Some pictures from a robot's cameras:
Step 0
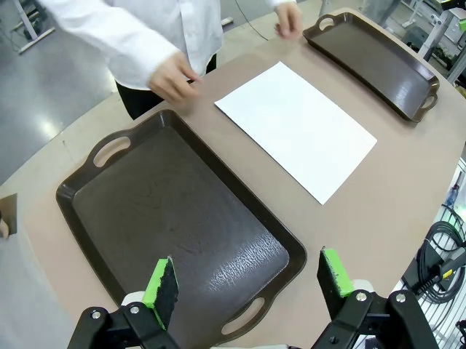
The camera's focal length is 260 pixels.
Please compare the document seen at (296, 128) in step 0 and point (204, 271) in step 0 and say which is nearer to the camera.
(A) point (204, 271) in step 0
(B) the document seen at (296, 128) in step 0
A
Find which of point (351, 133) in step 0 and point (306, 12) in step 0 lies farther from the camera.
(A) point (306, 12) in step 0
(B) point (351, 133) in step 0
A
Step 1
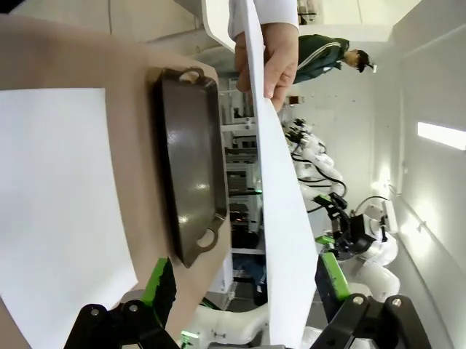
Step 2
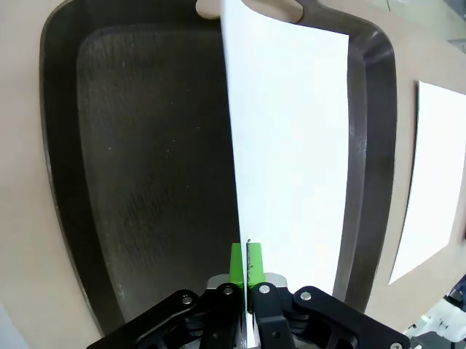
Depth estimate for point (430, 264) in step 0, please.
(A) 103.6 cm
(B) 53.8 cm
B
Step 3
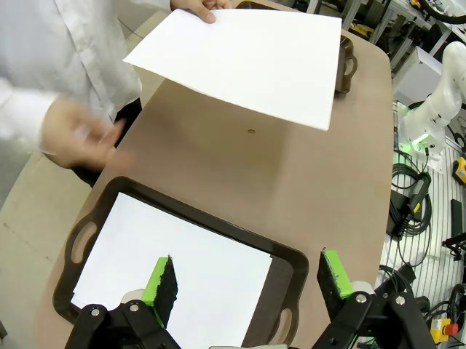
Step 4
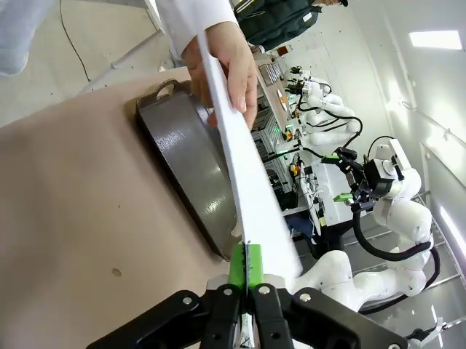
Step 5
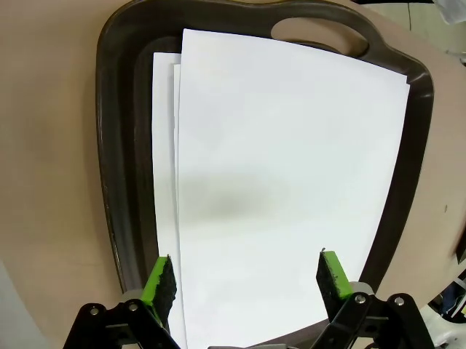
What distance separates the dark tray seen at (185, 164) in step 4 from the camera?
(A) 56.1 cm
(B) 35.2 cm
A
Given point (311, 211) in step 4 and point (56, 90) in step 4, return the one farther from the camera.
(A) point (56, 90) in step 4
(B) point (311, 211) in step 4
B
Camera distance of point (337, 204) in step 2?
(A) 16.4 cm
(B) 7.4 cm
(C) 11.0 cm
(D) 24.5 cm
D
